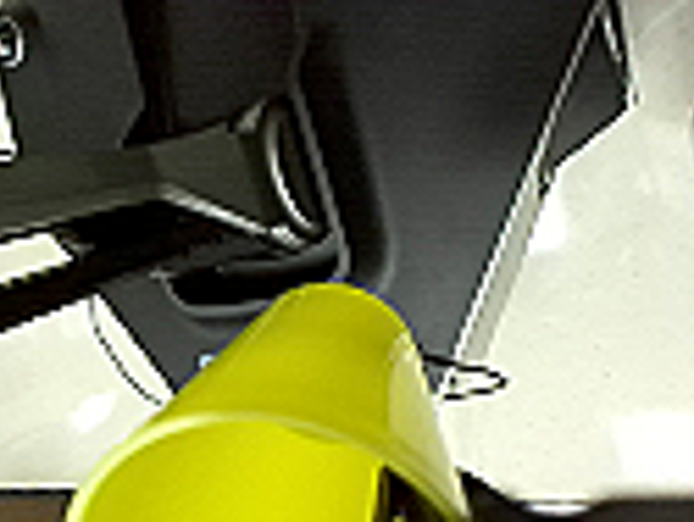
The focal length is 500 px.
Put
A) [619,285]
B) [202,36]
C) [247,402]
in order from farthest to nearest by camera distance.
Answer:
[619,285], [202,36], [247,402]

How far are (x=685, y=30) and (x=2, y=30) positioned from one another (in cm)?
78.5

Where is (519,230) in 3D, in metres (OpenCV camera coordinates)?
(0.154, -0.027, 0.445)

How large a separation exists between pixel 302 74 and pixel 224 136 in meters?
0.100

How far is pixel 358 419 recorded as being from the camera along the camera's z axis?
10.1 centimetres

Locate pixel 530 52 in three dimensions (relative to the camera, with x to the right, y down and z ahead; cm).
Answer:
(13.7, -15.6, 37.2)

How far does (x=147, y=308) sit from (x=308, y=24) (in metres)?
0.358

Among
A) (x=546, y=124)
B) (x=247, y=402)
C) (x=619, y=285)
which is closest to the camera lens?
(x=247, y=402)

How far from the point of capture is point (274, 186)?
38.7 cm

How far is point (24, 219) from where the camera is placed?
234 millimetres

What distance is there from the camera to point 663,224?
637 millimetres

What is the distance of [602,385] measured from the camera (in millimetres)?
724

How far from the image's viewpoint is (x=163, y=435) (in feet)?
0.350

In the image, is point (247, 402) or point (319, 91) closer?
point (247, 402)

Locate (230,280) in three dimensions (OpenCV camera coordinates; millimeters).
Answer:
(-126, 21, 548)

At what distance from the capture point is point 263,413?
9.8cm

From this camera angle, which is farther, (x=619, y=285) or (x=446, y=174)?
(x=619, y=285)

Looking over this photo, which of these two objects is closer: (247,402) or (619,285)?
(247,402)

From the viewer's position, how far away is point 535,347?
0.741 meters

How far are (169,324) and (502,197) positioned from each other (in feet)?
1.274

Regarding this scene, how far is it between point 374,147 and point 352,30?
0.097 metres

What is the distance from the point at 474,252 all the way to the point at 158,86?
0.380 metres

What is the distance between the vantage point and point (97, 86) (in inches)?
21.82
